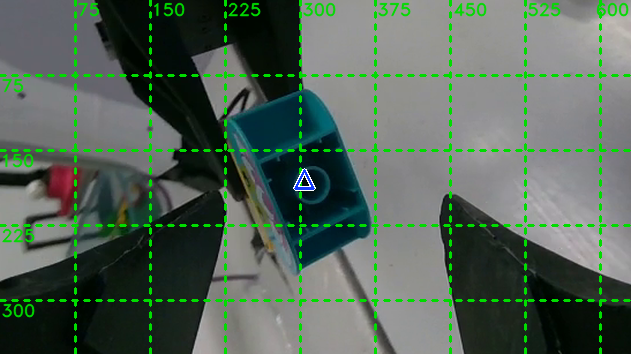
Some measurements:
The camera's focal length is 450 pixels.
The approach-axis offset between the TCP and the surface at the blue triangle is 0.01 m.
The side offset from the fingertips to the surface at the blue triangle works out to 0.01 m left.
